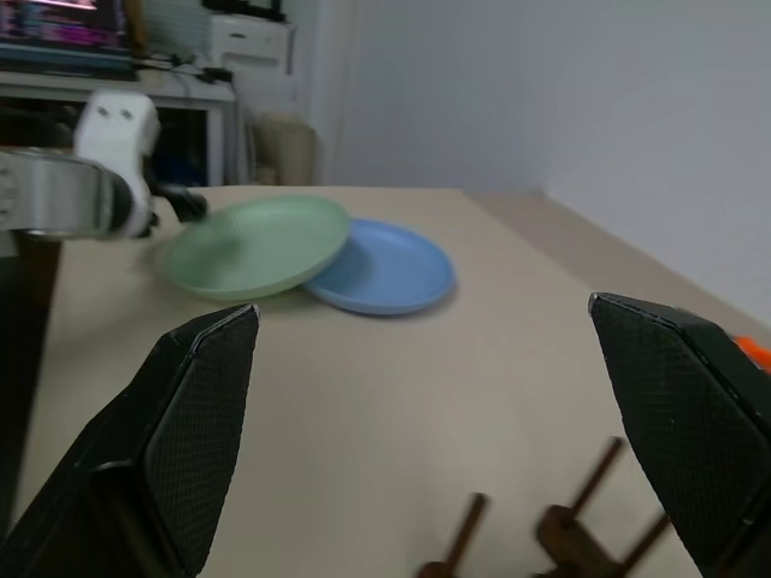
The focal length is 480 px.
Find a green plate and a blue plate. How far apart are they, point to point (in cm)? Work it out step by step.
Green plate: pixel (255, 249), depth ~ 51.4 cm
Blue plate: pixel (389, 271), depth ~ 52.9 cm
Difference in the image plane ~ 14.7 cm
Depth difference = 52.9 - 51.4 = 1.5 cm
Distance = sqrt(difference in the image plane**2 + depth difference**2) = sqrt(14.7**2 + 1.5**2) = 14.8 cm
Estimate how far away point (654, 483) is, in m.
0.079
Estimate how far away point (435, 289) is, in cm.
50.1
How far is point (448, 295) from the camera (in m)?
0.518
